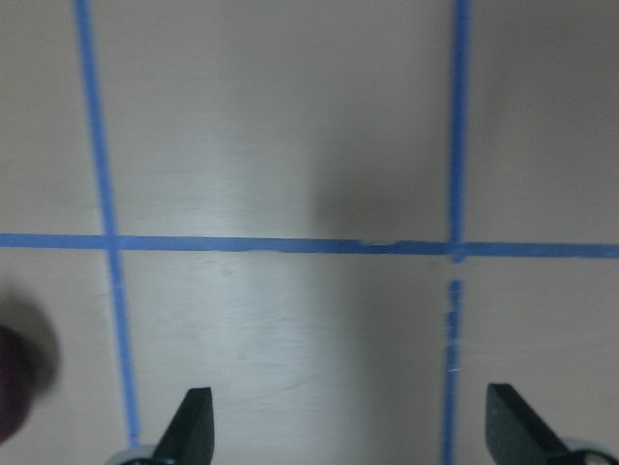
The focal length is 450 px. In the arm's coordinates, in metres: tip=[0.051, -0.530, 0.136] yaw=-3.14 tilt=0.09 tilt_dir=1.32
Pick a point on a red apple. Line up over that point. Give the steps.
Red apple: at (15, 367)
Going straight down, the gripper lands at: (336, 275)
Error right in the picture: about -0.223 m
Error up in the picture: about -0.060 m
Picture right, in the arm's axes = (cos(yaw), sin(yaw)) = (cos(-3.14), sin(-3.14)) = (-1.000, -0.002)
Picture up, in the arm's axes = (-sin(yaw), cos(yaw)) = (0.002, -1.000)
Move = error right * picture right + error up * picture up = -0.223 * (-1.000, -0.002) + (-0.060) * (0.002, -1.000) = (0.223, 0.060) m
Target = tip + move = (0.051, -0.530) + (0.223, 0.060) = (0.274, -0.470) m
Distance to move = sqrt(0.223^2 + 0.060^2) = 0.231 m
Lined up before the move (within 0.02 m)? 0.231 >= 0.02, so no
